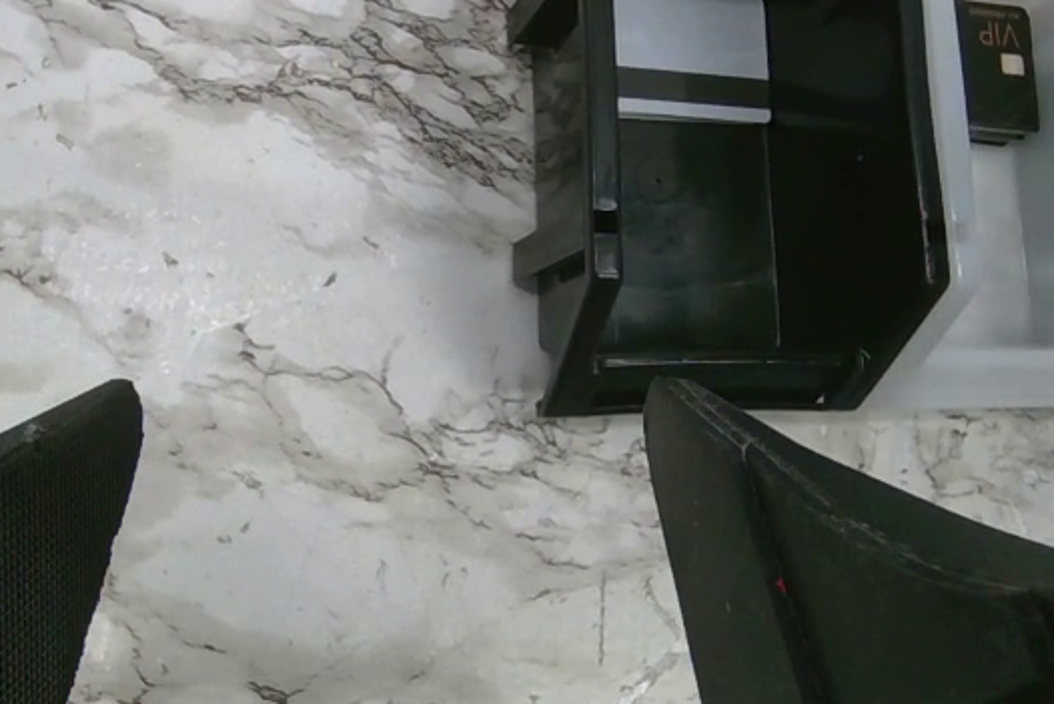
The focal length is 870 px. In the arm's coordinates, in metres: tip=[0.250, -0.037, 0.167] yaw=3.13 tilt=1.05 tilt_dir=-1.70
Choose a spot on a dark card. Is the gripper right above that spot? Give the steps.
Dark card: pixel (996, 39)
Where the gripper would land: (318, 413)
Gap right in the image ≈ 0.276 m
Gap up in the image ≈ 0.153 m
Image right, in the arm's axes = (cos(yaw), sin(yaw)) = (cos(3.13), sin(3.13)) = (-1.000, 0.012)
Image up, in the arm's axes = (-sin(yaw), cos(yaw)) = (-0.012, -1.000)
Move = gap right · image right + gap up · image up = 0.276 · (-1.000, 0.012) + 0.153 · (-0.012, -1.000) = (-0.278, -0.150) m
Goal = tip + move = (0.250, -0.037) + (-0.278, -0.150) = (-0.028, -0.187) m
Distance to move = √((-0.278)² + (-0.150)²) = 0.316 m
Lined up (within 0.02 m)? 0.316 ≥ 0.02, so no
